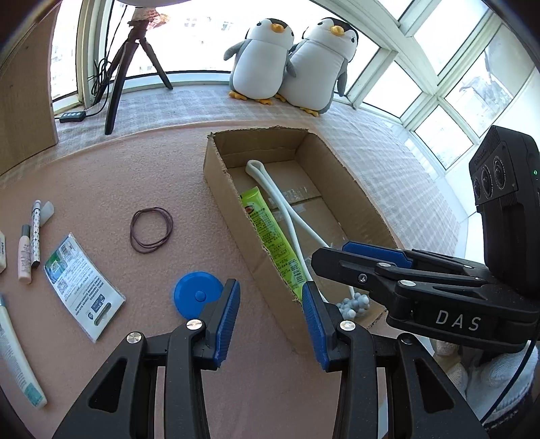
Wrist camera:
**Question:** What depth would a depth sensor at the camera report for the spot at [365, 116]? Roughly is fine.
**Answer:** 28 in

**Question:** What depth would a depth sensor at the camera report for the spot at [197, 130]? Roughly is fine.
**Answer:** 12 in

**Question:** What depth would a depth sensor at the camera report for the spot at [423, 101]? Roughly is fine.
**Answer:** 35 in

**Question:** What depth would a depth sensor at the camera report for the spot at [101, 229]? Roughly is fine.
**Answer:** 7 in

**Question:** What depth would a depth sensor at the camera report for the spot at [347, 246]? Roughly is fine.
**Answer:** 6 in

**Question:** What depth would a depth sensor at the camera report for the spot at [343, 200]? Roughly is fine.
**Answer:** 11 in

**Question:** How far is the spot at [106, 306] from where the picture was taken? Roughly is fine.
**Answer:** 6 in

